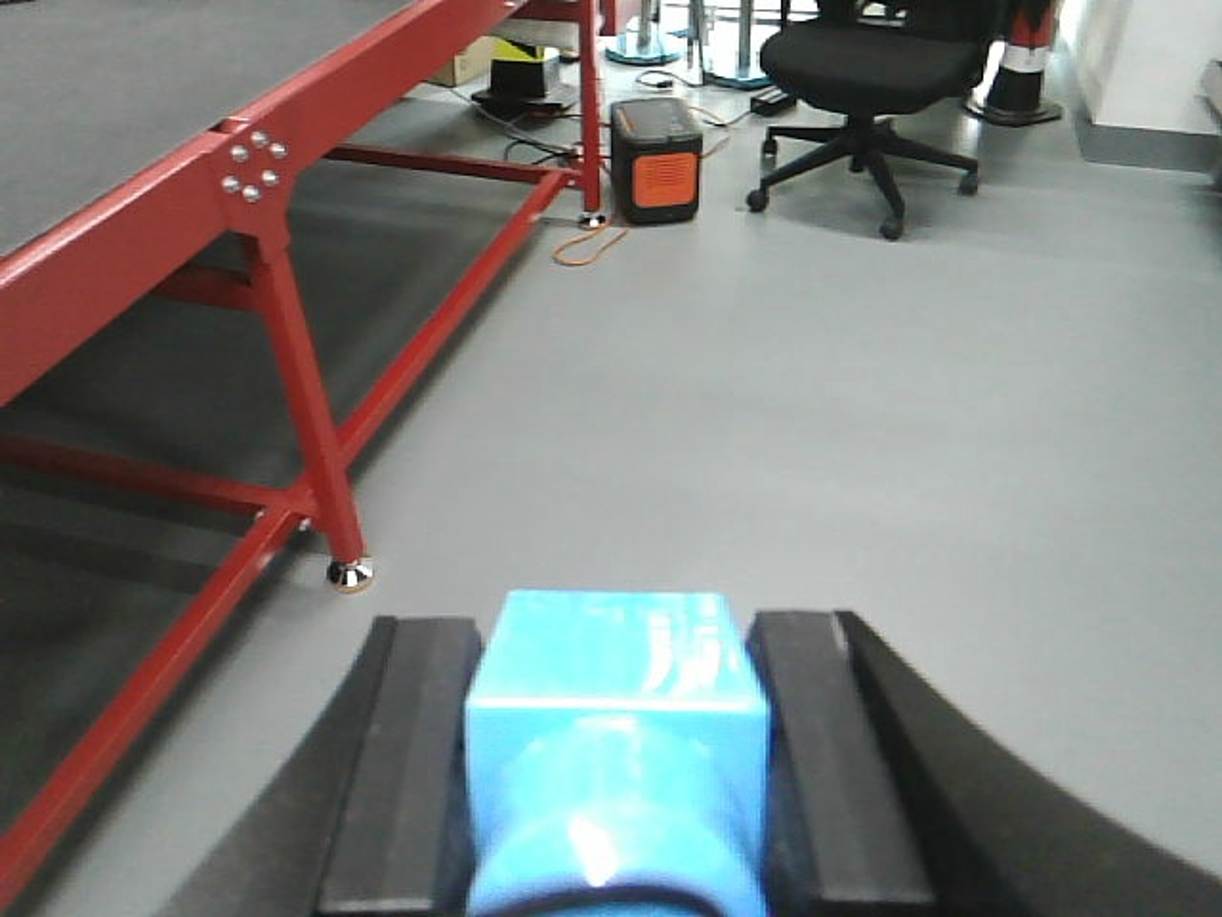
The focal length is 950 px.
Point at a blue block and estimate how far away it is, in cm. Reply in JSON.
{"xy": [617, 707], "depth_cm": 9.0}
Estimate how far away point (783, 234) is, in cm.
252.8
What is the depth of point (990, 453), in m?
1.83
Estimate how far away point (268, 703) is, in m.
1.43
